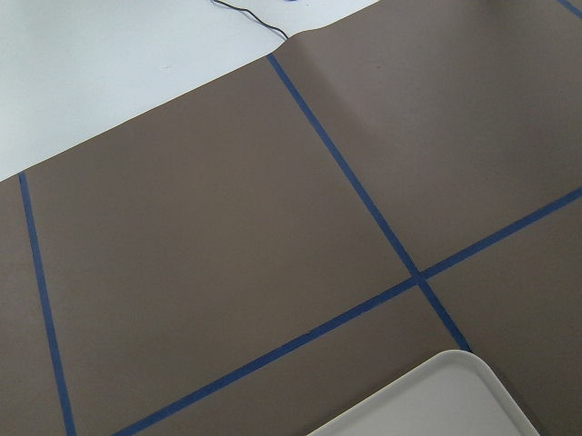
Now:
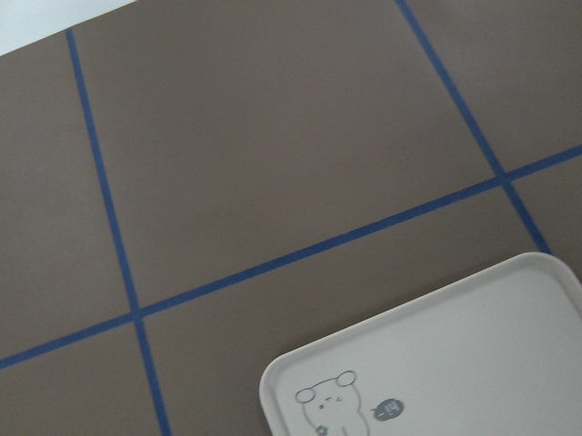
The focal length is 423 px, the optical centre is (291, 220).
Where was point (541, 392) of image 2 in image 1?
out of view
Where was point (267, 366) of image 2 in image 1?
out of view
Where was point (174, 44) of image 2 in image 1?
[115, 179]
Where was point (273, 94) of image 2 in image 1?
[205, 217]
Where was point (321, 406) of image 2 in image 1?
out of view
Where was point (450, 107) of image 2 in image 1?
[364, 216]
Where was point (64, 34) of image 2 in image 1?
[16, 176]
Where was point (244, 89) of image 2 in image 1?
[179, 215]
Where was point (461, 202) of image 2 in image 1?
[383, 305]
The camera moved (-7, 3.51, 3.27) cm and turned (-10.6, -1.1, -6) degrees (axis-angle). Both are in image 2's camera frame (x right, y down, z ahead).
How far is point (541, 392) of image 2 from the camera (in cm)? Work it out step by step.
Match in image 1: out of view, so can't triangulate
Estimated depth ≈ 36.7 cm
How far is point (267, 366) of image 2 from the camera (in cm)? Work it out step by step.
Match in image 1: out of view, so can't triangulate
Estimated depth ≈ 39.8 cm
